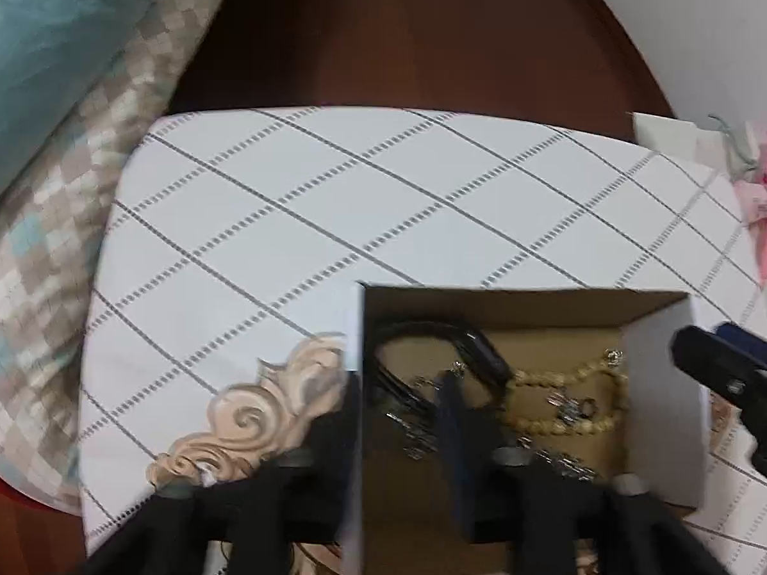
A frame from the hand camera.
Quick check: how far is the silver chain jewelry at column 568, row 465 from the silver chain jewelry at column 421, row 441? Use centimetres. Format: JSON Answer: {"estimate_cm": 9.0}
